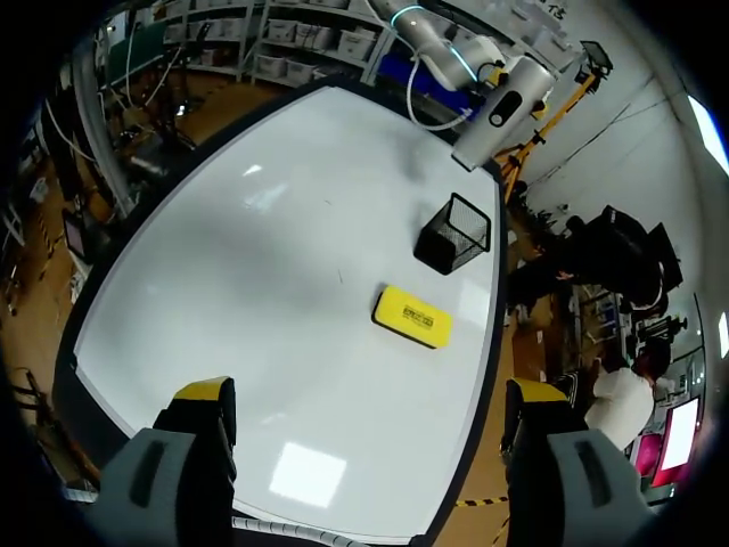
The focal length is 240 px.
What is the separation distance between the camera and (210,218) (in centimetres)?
28.2

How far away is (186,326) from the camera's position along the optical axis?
0.222m

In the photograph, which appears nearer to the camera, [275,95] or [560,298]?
[275,95]

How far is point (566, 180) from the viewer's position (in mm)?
1740

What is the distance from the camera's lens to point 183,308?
22.8cm

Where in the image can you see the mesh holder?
(453, 233)

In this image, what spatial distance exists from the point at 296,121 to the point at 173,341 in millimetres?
471

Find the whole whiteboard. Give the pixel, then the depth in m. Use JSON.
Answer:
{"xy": [252, 286], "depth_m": 0.273}

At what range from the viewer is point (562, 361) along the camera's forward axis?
157.6 centimetres

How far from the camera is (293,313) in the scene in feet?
0.917

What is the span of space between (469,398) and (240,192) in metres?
0.474

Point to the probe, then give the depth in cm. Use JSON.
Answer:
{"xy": [502, 108], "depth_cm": 19.8}

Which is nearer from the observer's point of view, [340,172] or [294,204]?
[294,204]

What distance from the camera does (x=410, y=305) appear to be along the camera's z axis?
30.7 cm

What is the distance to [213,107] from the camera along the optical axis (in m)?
1.337

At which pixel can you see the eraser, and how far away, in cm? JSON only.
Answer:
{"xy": [412, 318], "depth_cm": 30.3}

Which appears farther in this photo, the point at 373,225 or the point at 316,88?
the point at 316,88

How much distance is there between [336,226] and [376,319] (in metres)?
0.152

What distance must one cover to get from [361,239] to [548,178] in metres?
2.590

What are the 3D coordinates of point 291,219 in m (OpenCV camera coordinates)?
(-0.115, -0.086, 0.327)

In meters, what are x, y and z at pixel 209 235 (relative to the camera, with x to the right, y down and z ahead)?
(-0.222, -0.060, 0.273)
